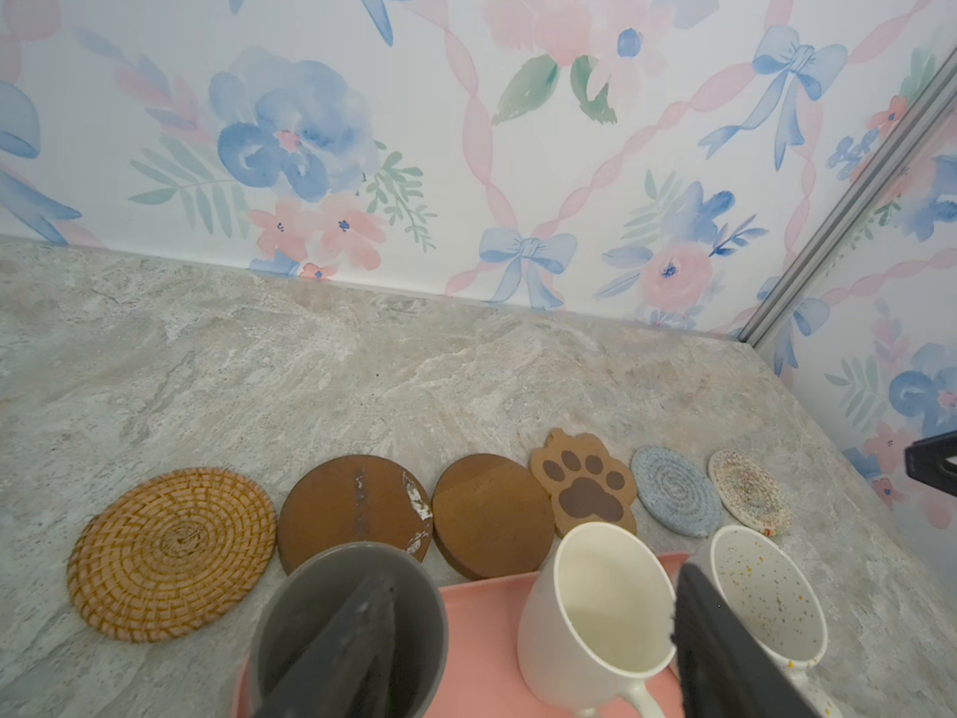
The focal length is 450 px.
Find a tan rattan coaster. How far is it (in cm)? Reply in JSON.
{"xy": [171, 554], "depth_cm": 29.0}
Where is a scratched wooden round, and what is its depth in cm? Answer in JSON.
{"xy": [359, 498], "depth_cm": 35.3}
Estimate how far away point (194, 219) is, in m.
0.486
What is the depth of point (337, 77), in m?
0.448
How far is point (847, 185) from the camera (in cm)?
73.2
